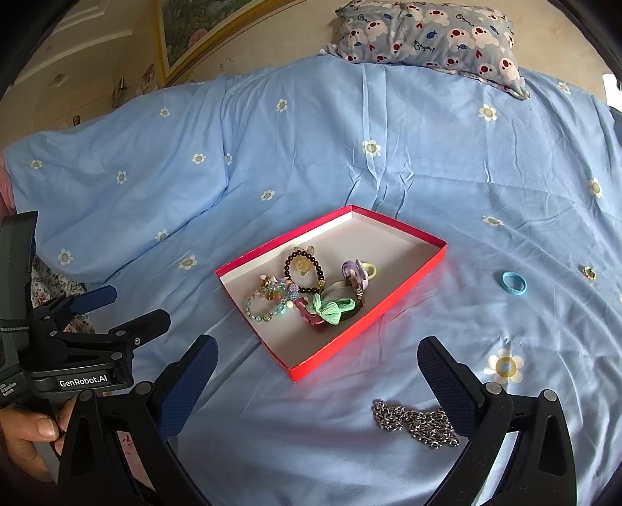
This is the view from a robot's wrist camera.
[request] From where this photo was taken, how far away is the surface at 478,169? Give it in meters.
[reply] The depth is 0.422 meters.
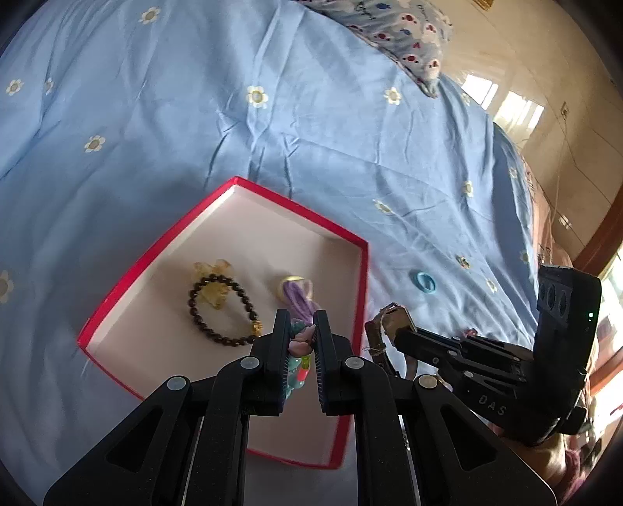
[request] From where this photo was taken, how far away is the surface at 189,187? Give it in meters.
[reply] The depth is 0.328 meters.
